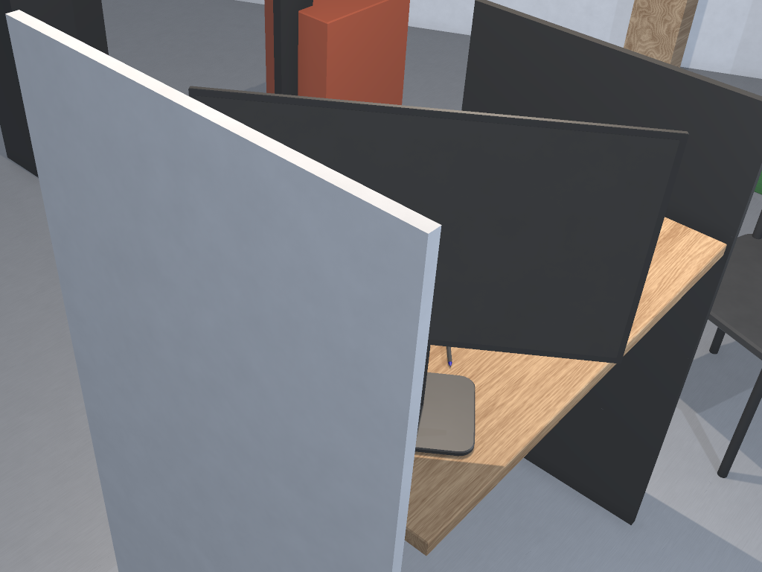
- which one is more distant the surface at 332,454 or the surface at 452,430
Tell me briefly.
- The surface at 452,430 is more distant.
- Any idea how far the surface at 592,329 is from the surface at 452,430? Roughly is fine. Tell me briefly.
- ~0.3 metres
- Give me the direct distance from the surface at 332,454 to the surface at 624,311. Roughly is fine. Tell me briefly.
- roughly 0.5 metres
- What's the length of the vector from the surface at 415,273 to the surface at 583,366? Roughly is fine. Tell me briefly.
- Around 0.8 metres, point to point.
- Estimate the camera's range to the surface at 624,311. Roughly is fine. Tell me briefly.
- Somewhere near 1.3 metres.
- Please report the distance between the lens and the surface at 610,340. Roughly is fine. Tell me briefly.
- It's about 1.3 metres away.
